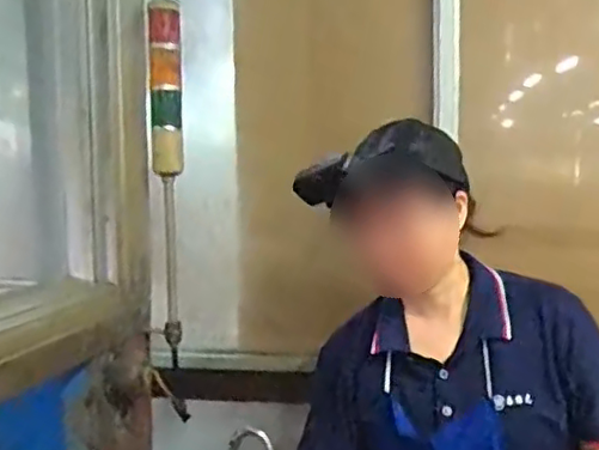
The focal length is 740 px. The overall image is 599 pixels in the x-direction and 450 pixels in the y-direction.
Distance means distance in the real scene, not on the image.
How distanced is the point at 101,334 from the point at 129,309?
2.79 inches

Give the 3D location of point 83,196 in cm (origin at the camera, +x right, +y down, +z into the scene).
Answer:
(-32.4, -4.2, 111.6)

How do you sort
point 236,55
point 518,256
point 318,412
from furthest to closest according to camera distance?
point 236,55 → point 518,256 → point 318,412

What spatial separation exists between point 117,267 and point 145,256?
6.4 cm

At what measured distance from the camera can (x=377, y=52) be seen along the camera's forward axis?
5.091 feet

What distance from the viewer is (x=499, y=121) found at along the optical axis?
1.352 metres

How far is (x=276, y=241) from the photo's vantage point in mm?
1555

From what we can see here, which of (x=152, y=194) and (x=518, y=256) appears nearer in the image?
(x=152, y=194)

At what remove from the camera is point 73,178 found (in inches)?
43.93

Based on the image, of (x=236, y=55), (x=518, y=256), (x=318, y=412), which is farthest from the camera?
(x=236, y=55)

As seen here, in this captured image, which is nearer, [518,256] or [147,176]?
[147,176]

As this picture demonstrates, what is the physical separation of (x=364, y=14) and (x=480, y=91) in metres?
0.323

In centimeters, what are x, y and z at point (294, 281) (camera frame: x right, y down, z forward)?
(-1.0, 12.2, 158.8)

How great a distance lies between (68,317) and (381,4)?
0.912 metres

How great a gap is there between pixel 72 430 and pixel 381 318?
465 mm

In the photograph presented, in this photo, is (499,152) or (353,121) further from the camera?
(353,121)

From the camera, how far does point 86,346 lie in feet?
3.529

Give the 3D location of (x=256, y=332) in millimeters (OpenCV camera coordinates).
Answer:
(-92, 230, 1580)

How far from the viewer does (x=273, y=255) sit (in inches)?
61.33

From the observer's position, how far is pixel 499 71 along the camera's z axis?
1.373 meters

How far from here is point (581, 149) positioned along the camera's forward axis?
1.315 m

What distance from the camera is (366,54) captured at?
5.069ft

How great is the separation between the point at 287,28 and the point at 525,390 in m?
0.847
